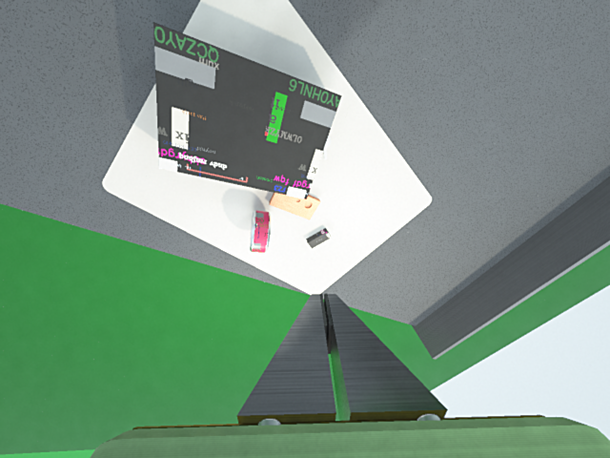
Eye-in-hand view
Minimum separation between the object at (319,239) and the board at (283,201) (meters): 0.05
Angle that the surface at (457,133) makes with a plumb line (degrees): 90
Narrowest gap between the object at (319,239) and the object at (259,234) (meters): 0.10
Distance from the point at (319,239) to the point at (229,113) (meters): 0.32
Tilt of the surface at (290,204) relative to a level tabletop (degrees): 0
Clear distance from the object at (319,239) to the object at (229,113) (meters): 0.13
